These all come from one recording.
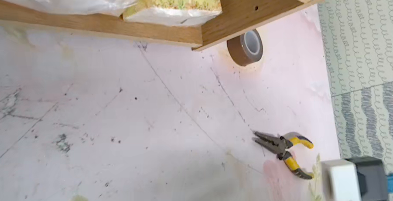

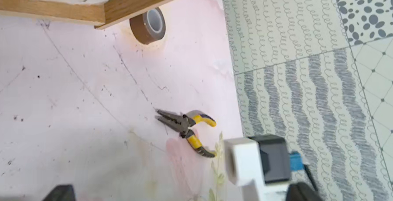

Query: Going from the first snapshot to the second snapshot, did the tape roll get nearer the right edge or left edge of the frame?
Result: Left edge.
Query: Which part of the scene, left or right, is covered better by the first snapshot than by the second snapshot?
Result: Left.
